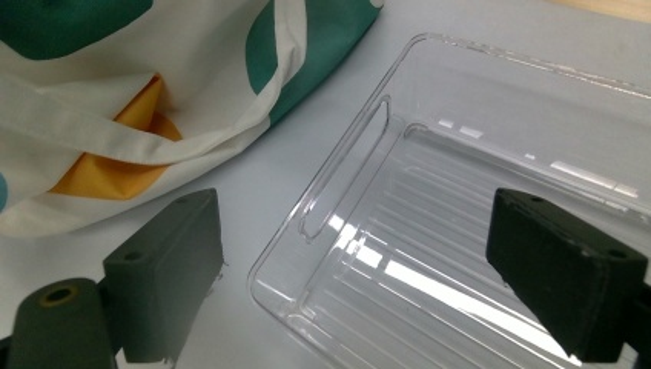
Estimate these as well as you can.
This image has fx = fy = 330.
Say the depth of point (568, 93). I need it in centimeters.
About 23.4 cm from the camera.
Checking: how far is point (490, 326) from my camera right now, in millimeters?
It's 175 mm away.
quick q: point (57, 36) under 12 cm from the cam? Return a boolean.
false
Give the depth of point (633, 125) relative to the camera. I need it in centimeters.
Approximately 21.5 cm.
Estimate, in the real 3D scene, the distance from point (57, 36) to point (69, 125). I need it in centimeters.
They're about 4.8 cm apart.
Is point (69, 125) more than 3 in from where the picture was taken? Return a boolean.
true
